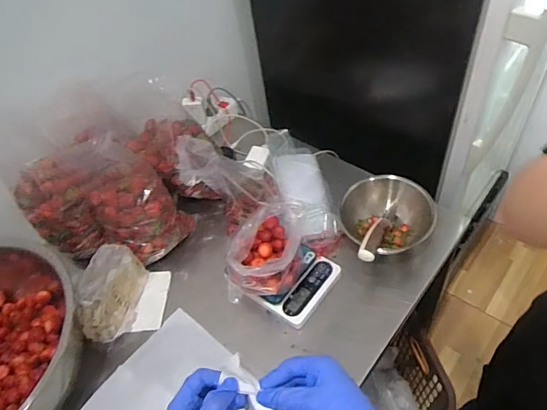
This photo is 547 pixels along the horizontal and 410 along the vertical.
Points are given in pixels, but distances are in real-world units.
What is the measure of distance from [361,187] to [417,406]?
27.61 inches

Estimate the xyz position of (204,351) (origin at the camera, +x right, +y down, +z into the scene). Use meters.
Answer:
(-0.113, 0.246, 0.745)

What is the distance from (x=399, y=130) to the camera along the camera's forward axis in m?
1.067

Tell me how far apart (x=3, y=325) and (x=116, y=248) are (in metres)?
0.235

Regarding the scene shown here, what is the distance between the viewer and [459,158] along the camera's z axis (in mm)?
841

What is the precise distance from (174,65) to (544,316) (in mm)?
1125

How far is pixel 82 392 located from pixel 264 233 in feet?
1.244

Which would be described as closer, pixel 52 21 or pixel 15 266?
pixel 52 21

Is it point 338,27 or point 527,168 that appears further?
point 338,27

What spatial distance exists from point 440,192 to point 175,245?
0.554 m

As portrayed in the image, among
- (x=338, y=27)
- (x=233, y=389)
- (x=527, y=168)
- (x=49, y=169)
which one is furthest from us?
(x=338, y=27)

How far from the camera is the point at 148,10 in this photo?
911 mm

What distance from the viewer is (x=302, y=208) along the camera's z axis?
0.714 metres

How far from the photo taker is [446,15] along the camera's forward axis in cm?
91.6

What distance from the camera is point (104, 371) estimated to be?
0.741m

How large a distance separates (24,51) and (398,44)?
2.379 ft

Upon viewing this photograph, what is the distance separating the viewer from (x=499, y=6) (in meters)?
0.623

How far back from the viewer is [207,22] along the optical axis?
1.018 metres

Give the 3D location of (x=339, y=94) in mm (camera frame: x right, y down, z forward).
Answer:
(163, -270, 1082)

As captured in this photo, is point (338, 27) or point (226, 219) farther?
point (338, 27)

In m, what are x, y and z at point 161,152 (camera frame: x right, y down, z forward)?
(-0.204, -0.096, 0.836)

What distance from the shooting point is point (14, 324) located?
78.3 cm

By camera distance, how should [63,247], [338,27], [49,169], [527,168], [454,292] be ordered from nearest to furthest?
[527,168] < [49,169] < [63,247] < [338,27] < [454,292]
